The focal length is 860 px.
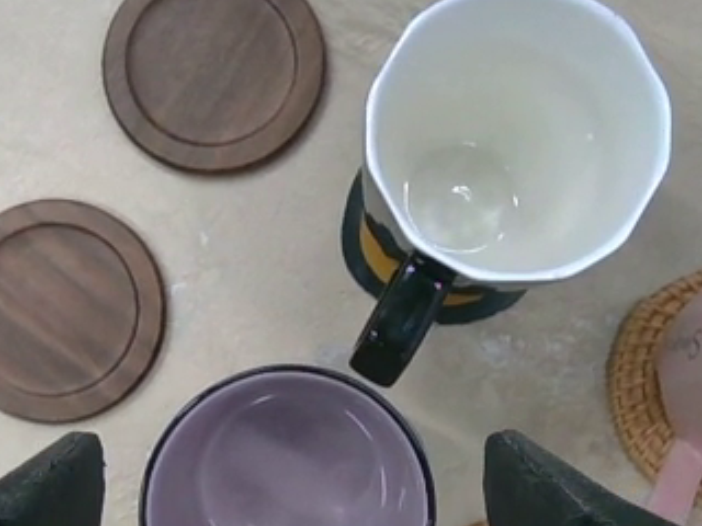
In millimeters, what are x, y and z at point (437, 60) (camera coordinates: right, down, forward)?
(25, -59, 264)

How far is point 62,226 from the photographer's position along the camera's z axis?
34.3 centimetres

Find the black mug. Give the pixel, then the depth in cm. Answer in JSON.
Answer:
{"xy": [516, 130], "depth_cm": 31.8}

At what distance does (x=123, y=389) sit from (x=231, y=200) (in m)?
0.087

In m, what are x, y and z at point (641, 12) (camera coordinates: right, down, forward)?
(0.118, -0.102, 0.370)

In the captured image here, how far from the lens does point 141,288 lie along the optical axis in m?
0.340

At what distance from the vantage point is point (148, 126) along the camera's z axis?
0.349 m

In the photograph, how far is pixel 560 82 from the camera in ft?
0.905

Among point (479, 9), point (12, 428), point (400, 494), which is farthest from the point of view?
point (12, 428)

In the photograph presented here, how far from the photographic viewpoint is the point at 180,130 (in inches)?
13.78

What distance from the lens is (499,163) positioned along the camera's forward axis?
0.344 meters

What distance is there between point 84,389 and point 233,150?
11.3 centimetres

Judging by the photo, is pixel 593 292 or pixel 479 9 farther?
pixel 593 292

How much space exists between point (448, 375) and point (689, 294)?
101 mm

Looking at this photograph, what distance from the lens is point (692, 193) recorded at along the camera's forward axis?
0.361 meters

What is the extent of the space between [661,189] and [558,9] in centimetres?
13.7

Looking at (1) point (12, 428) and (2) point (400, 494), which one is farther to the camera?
(1) point (12, 428)

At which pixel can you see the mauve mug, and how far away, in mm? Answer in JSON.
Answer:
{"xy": [286, 509], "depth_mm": 287}

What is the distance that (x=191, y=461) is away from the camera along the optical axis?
0.269 meters
